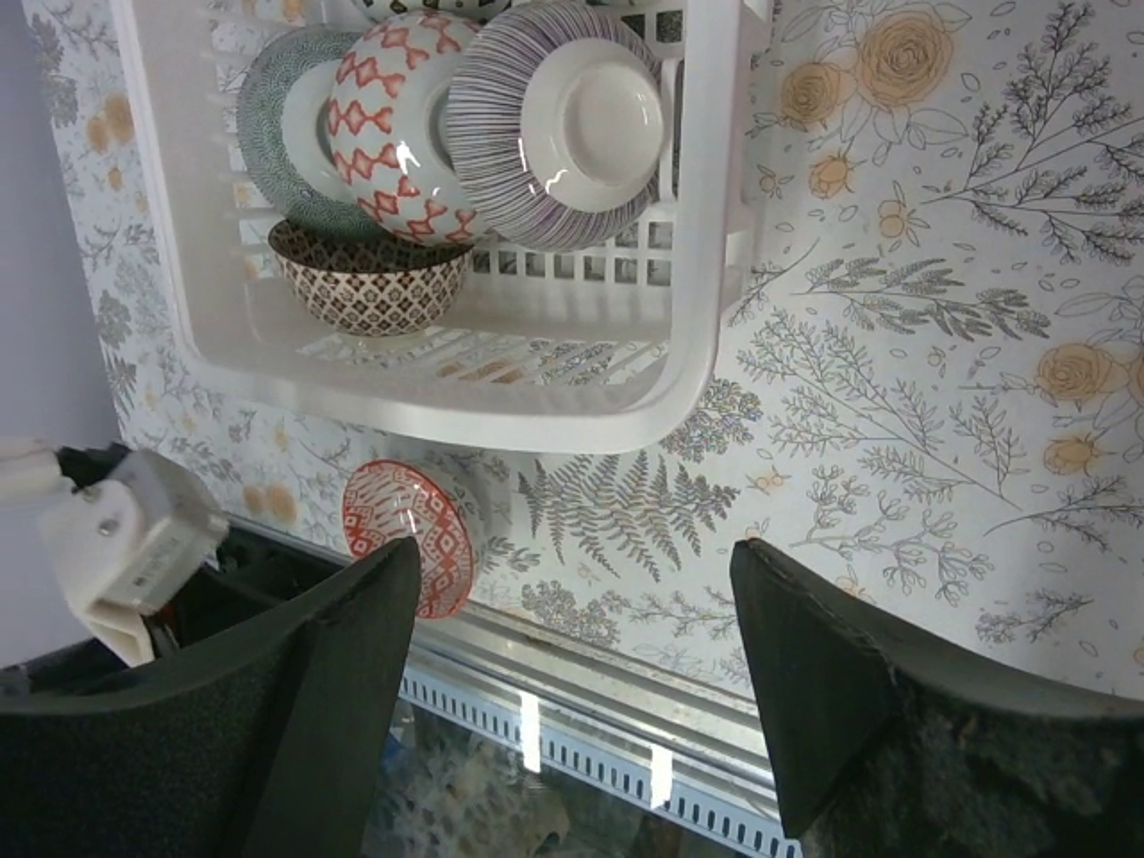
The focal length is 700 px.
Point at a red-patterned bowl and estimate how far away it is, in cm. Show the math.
Position in the image: (390, 499)
Endpoints: (356, 470), (474, 582)
Size in the image = √((474 - 356)² + (582 - 470)²) = 163 px
Actual size ≈ 11.7 cm
Distance from the camera = focal length · actual size / size in the image = 700 · 11.7 / 163 = 50.2 cm
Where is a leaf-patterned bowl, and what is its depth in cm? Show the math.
Position in the image: (386, 286)
Endpoints: (284, 273), (454, 295)
Size in the image = √((454 - 284)² + (295 - 273)²) = 171 px
Actual size ≈ 9.0 cm
Distance from the camera = focal length · actual size / size in the image = 700 · 9.0 / 171 = 36.8 cm
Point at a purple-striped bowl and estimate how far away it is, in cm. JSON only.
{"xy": [519, 40], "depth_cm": 29.2}
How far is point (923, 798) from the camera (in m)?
0.066
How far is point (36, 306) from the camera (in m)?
0.704
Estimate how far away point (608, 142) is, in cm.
29.7
